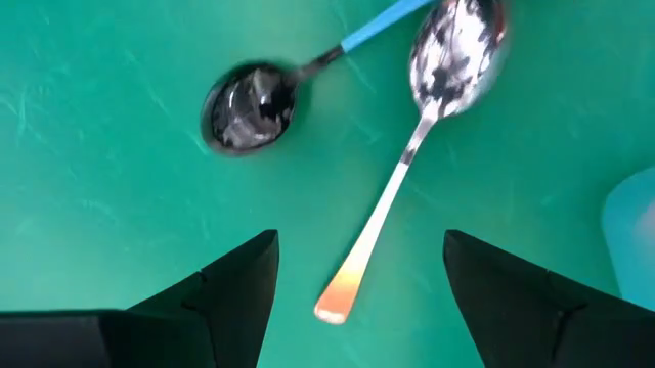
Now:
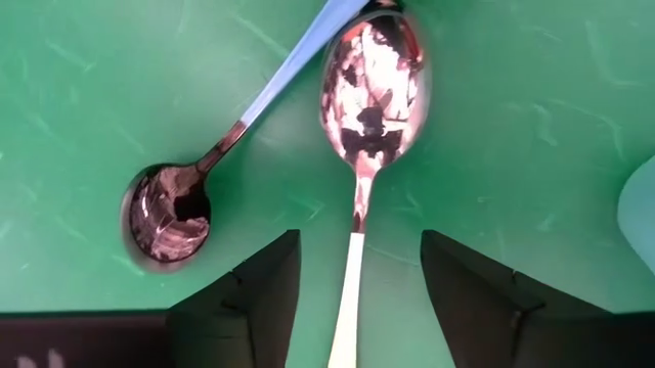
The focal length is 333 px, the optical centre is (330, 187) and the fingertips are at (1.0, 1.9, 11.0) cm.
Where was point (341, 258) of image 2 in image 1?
[380, 182]
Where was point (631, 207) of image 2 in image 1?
[616, 203]
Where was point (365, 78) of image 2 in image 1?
[451, 41]
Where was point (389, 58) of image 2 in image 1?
[474, 30]
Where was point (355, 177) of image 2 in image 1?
[420, 116]
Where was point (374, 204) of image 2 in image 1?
[423, 146]
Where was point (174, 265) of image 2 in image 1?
[234, 152]
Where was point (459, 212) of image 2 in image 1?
[486, 171]
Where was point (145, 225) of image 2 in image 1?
[226, 113]
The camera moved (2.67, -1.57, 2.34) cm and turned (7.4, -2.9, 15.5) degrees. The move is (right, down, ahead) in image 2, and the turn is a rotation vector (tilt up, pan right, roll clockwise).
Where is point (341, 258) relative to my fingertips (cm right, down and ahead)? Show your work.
Same point in image 1: (380, 182)
Lens distortion: small
With the camera's turn undone = (380, 182) rotated by (-7.4, 2.9, -15.5) degrees = (400, 209)
Disparity in x = 400 − 341 = 59 px
Pixels from centre = 400 − 330 = 70 px
Depth = (focal length × move right − pixels from centre × move ahead) ÷ disparity = (333 × 2.67 − 70 × 2.34) ÷ 59 = (889.11 − 163.8) ÷ 59 = 725.31 ÷ 59 = 12.3 cm
Right of the camera = (x − centre x) × depth ÷ focal length = (341 − 330) × 12.3 ÷ 333 = 0.4 cm
Down from the camera = (y − centre y) × depth ÷ focal length = (258 − 187) × 12.3 ÷ 333 = 2.6 cm
From the fingertips = (right, down, depth) − fingertips = (0.4, 2.6, 12.3) − (1.0, 1.9, 11.0) = (-0.6, 0.7, 1.3) cm
Would closing now pinch that exact spot? maybe
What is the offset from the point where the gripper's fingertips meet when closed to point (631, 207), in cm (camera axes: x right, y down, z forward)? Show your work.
Same point in image 1: (616, 203)
Lens distortion: small
With the camera's turn undone = (616, 203) rotated by (-7.4, 2.9, -15.5) degrees = (646, 164)
Disparity in y = 164 − 207 = -43 px
Pixels from centre = 164 − 187 = -23 px
Depth = (focal length × move down − pixels from centre × move ahead) ÷ disparity = (333 × (-1.57) − (-23) × 2.34) ÷ (-43) = (-522.81 − (-53.82)) ÷ (-43) = -468.99 ÷ (-43) = 10.9 cm
Right of the camera ≈ 10.0 cm
Down from the camera ≈ 0.7 cm
From the fingertips = (right, down, depth) − fingertips = (10.0, 0.7, 10.9) − (1.0, 1.9, 11.0) = (9.0, -1.2, -0.1) cm
Would closing now pinch that exact spot? no
